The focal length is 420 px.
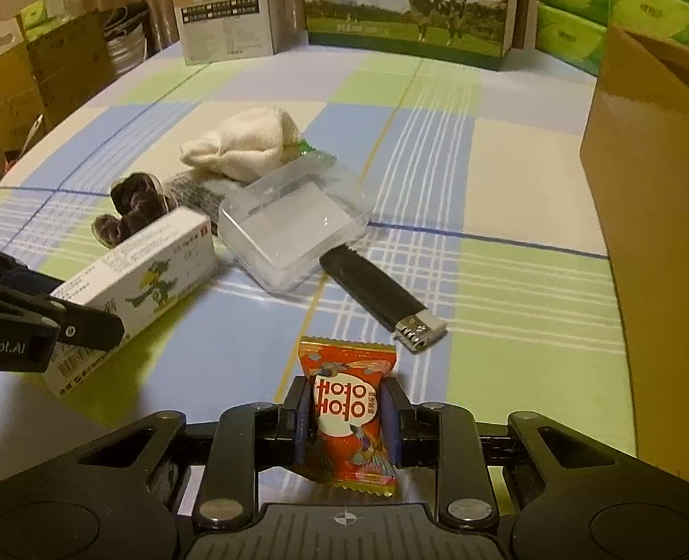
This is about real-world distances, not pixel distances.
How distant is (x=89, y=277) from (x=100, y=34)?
135.5 cm

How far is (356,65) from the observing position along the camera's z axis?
1.585ft

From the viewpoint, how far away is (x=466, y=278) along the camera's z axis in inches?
9.52

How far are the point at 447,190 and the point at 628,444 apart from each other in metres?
0.208

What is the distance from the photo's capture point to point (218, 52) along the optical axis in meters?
0.522

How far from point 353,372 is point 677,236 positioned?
0.521 feet

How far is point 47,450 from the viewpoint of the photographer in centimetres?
17.1

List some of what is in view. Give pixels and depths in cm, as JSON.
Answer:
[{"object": "red foil candy wrapper", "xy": [349, 416], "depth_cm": 13.3}, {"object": "open brown cardboard carton", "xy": [687, 210], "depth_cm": 14.3}, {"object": "rolled white cloth", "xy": [244, 142], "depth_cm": 26.4}]

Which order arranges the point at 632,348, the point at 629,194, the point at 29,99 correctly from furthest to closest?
the point at 29,99, the point at 629,194, the point at 632,348

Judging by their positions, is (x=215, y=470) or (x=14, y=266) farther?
(x=14, y=266)

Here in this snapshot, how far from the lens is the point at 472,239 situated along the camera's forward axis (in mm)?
265

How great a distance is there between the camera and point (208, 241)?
24.3 centimetres

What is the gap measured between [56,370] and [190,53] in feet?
1.681

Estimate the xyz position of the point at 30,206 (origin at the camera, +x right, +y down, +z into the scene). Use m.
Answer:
(-0.306, -0.074, 0.330)

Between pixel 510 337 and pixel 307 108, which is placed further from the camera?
pixel 307 108

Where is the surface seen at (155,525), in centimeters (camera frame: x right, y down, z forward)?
(-2.7, 3.5, 5.0)

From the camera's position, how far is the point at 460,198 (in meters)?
0.293

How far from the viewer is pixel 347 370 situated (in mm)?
147
